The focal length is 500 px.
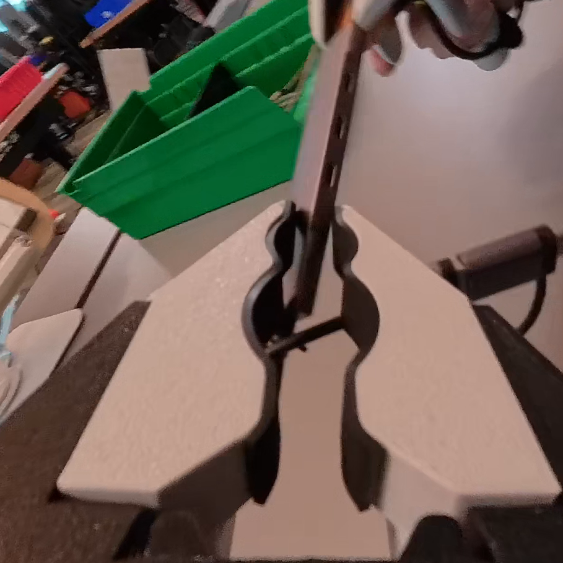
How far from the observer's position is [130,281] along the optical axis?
55.6 centimetres

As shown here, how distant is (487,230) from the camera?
11.80 inches

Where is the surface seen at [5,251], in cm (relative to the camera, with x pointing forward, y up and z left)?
(49.5, 3.1, 26.3)

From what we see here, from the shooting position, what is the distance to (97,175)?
0.52 m

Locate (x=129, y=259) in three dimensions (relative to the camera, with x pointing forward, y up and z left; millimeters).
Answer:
(595, 27, 176)

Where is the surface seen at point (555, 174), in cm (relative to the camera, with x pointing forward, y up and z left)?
(29.4, 6.6, -16.9)

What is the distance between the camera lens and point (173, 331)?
92 mm

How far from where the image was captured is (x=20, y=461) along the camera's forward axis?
7.1 cm

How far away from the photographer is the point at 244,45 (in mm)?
586

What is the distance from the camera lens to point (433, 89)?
0.43 metres

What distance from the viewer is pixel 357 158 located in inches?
17.26

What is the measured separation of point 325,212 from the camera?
5.72 inches
